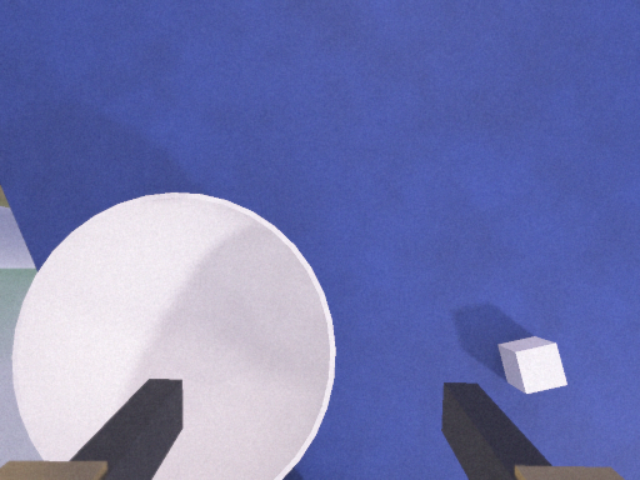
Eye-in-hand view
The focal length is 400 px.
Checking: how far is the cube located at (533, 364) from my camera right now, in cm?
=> 26.6
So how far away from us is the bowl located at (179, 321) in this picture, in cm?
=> 29.7
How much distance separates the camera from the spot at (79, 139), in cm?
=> 31.3
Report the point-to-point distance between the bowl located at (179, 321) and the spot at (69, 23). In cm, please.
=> 25.5
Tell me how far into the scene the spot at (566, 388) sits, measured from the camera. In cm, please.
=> 29.1
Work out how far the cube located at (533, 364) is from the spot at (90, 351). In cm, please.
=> 29.6
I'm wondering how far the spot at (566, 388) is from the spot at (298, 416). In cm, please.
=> 19.8
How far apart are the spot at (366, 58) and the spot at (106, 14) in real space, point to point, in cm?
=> 21.1
